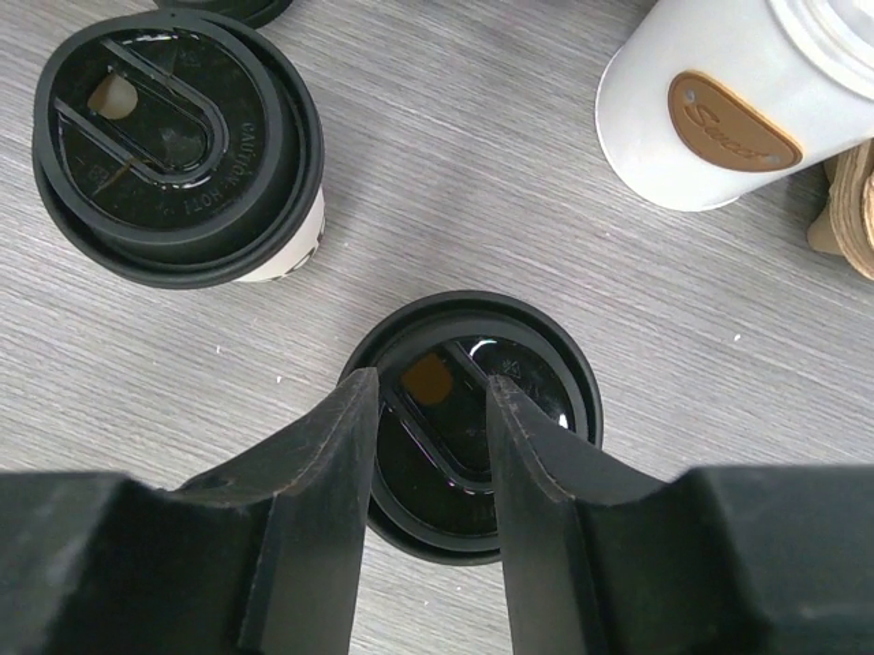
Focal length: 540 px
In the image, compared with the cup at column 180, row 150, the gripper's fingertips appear lower.
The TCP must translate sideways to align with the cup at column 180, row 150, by 0.075 m left.
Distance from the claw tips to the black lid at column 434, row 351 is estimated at 0.015 m.
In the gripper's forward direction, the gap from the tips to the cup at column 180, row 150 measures 0.061 m.
